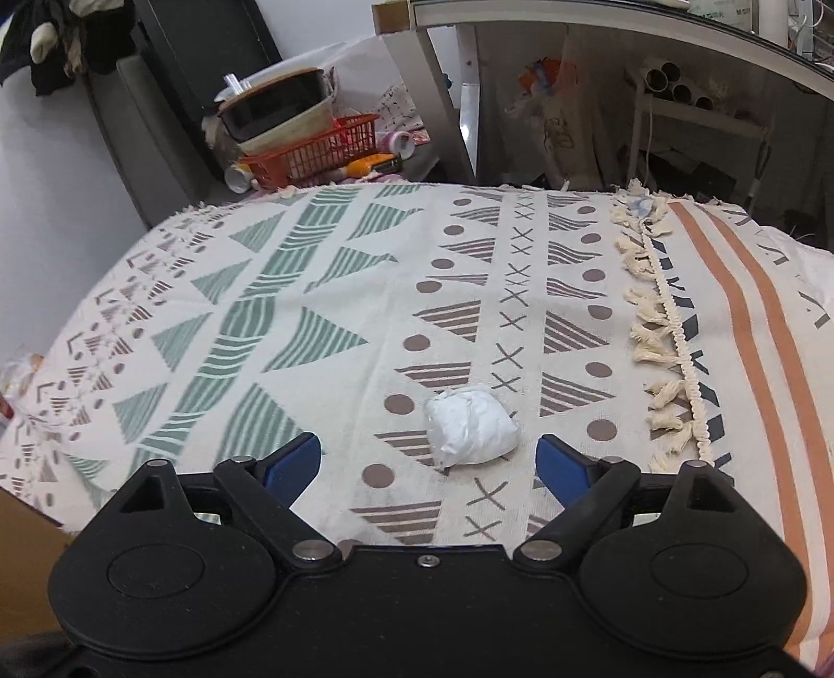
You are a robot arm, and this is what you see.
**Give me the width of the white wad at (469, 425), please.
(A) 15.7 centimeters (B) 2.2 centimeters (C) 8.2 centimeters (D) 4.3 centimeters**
D

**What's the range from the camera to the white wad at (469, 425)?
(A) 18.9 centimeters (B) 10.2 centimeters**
A

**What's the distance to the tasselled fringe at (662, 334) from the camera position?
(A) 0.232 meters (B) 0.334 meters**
A

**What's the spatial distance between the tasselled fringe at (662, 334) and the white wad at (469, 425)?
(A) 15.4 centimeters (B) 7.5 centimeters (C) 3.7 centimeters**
A

